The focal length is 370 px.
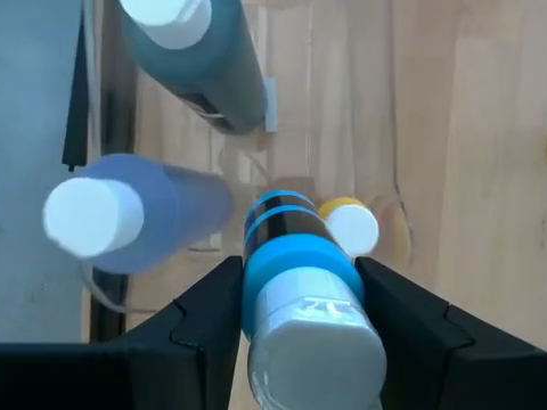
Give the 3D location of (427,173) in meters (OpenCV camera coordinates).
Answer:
(0.115, -0.023, 0.277)

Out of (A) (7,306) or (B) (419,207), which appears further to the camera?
(A) (7,306)

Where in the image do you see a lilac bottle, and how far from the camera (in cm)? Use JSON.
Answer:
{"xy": [141, 211], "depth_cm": 14.0}

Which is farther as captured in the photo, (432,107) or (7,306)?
(7,306)

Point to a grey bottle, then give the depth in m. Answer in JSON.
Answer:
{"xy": [203, 57], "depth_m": 0.140}

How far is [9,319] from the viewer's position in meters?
1.17

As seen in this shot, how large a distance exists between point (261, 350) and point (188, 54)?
11.4cm

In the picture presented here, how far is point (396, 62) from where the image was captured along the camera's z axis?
0.903 ft

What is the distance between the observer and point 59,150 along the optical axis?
1153 mm

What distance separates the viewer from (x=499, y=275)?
276 mm

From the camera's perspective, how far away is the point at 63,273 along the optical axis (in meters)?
1.16

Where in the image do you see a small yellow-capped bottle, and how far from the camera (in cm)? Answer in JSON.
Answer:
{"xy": [352, 228], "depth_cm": 18.0}

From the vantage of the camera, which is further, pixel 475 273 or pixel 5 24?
pixel 5 24

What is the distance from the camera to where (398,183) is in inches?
10.95

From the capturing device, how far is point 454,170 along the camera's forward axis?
0.904ft

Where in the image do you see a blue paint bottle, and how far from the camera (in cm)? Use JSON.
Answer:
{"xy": [287, 256], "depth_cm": 8.9}

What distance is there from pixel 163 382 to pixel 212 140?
0.828ft

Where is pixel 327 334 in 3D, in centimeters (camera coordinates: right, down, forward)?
(1.0, 2.3, 6.6)

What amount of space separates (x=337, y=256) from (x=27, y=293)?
54.33 inches

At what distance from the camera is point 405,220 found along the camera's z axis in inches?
10.97

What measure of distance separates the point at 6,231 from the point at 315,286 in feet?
4.61
